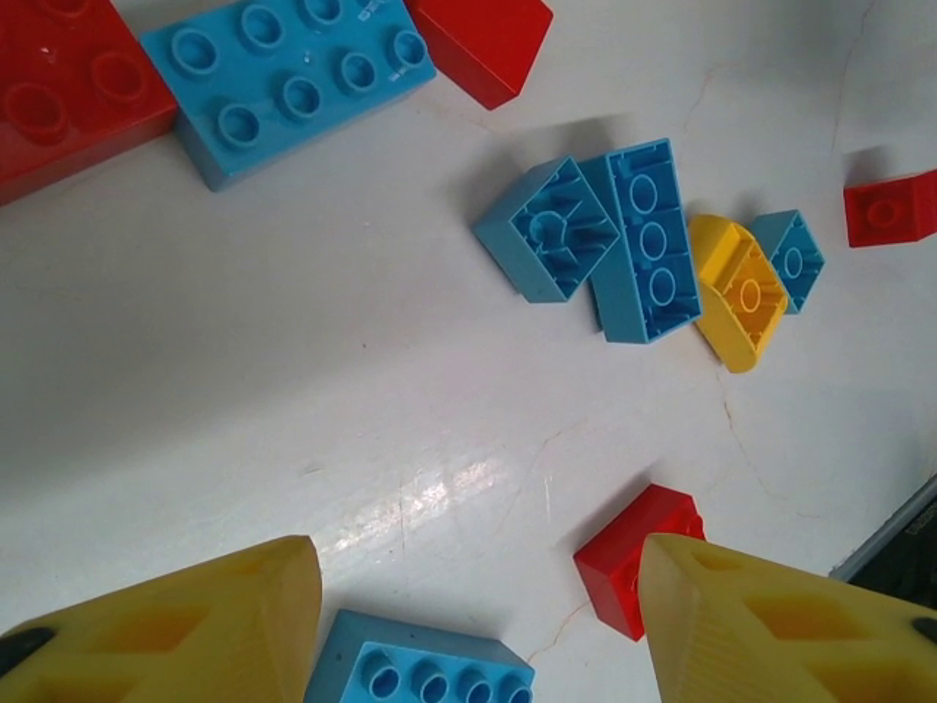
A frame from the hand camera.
gripper lateral delta to the blue lego at (646, 292) (millimeters; positive means right):
58
required vertical TCP shift to the broad blue brick at (268, 73), wrist frame (millimeters; positive means up):
72
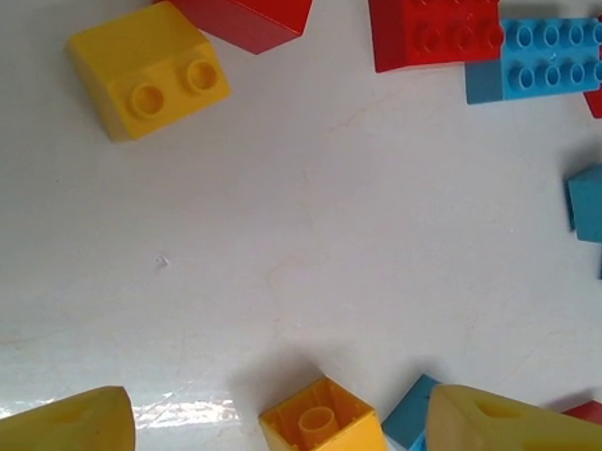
gripper lateral delta to the yellow brick at (150, 70) (millimeters; positive means right):
-33
required vertical TCP shift to the broad blue brick at (551, 54), wrist frame (millimeters; count up as positive):
39
